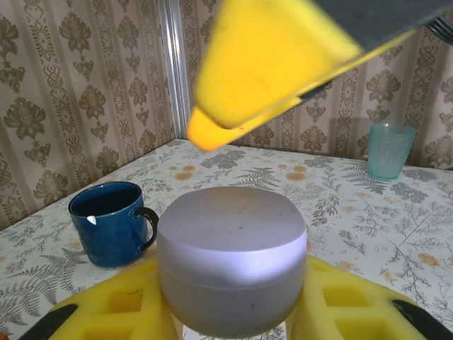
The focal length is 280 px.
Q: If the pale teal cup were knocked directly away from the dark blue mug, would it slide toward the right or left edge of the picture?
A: Right.
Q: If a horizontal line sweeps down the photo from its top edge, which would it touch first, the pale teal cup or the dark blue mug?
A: The pale teal cup.
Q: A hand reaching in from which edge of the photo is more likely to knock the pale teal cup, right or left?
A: Right.
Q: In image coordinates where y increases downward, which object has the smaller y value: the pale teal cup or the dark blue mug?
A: The pale teal cup.
